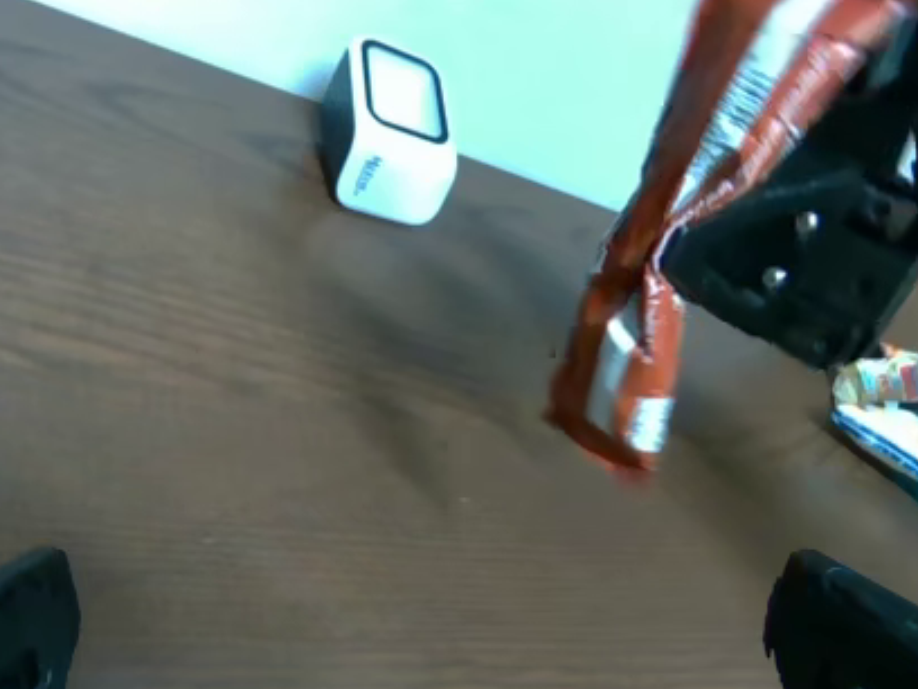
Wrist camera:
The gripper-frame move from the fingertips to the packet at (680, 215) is 0.081 meters right, 0.007 meters up and 0.143 meters forward.
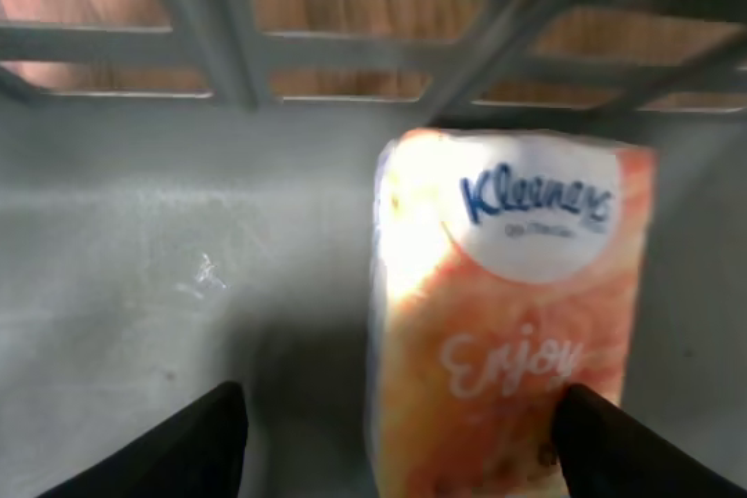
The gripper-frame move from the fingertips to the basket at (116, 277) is 0.058 meters left, 0.026 meters up and 0.011 meters forward.
